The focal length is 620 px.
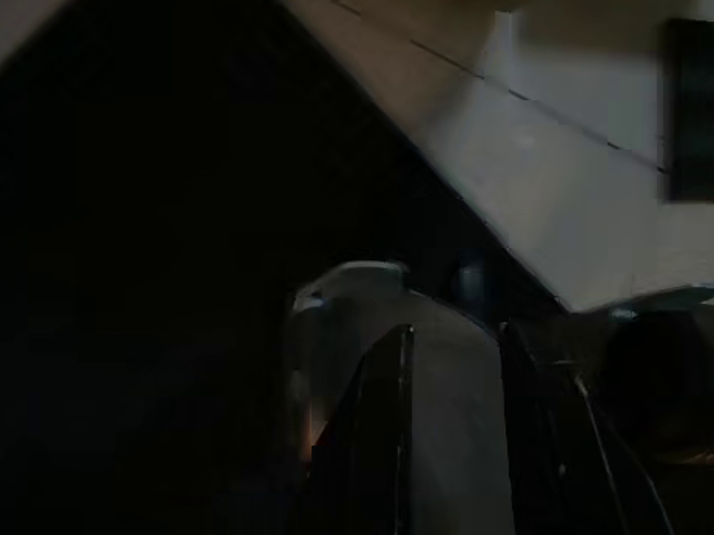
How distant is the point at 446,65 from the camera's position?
64.5cm

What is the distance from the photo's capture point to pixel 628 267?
0.73 meters

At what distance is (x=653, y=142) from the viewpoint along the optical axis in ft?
2.38

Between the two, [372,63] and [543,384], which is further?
[372,63]

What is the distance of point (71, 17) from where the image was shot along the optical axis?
1.849 feet

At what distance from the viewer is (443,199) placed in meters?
0.66

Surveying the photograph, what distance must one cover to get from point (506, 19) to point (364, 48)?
0.528 feet

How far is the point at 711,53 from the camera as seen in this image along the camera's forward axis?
0.73 meters

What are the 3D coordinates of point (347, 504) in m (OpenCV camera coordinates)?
(-0.001, 0.028, 0.072)

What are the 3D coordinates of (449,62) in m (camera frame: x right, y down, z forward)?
(0.098, -0.217, 0.646)

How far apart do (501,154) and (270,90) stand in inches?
10.07

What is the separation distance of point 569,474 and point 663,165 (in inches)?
30.06

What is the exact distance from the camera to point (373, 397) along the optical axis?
0.289 feet

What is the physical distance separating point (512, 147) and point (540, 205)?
0.07 m

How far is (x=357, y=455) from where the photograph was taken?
0.256ft

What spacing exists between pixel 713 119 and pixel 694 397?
0.54 m

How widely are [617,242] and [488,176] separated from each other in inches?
7.62

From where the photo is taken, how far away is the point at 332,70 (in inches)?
24.23

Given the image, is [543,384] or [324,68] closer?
[543,384]

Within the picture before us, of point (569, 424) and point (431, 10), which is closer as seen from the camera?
point (569, 424)

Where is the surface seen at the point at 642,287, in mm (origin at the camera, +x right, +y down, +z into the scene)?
(355, 24, 739)
